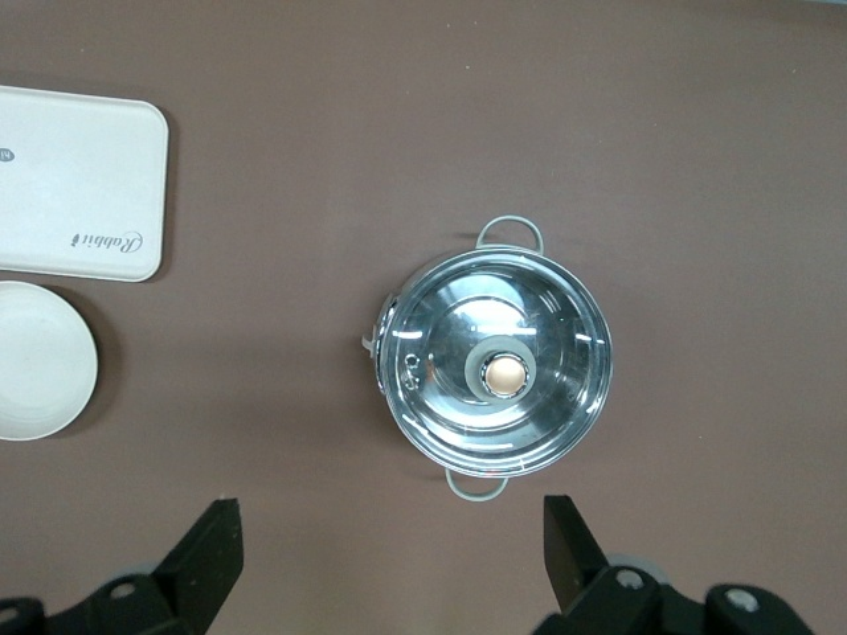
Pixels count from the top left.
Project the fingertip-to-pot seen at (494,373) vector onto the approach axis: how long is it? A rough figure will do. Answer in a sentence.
The approach depth from the fingertips to the pot seen at (494,373) is about 32 cm.
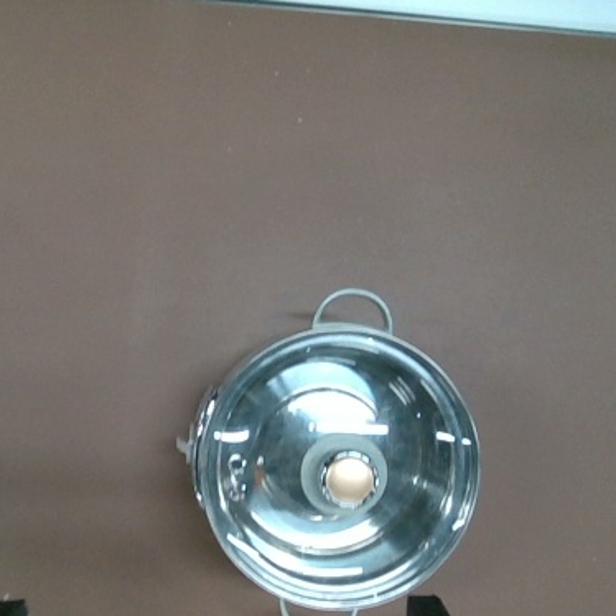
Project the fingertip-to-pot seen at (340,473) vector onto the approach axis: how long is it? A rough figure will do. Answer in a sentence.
The approach depth from the fingertips to the pot seen at (340,473) is about 33 cm.
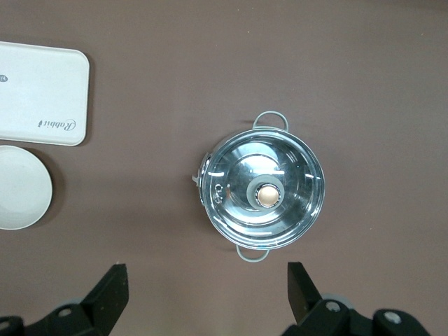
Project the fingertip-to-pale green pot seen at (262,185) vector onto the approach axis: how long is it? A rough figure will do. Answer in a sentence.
The approach depth from the fingertips to the pale green pot seen at (262,185) is about 33 cm.
